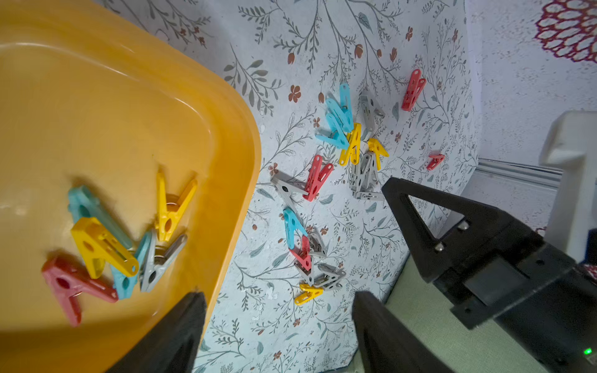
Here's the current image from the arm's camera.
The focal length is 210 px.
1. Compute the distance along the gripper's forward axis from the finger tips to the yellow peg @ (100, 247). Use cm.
4.6 cm.
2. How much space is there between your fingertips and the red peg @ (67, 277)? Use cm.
16.3 cm.
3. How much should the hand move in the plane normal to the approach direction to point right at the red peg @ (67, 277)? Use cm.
15.3 cm to the left / 3.4 cm down.
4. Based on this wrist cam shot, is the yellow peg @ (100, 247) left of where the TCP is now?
Yes.
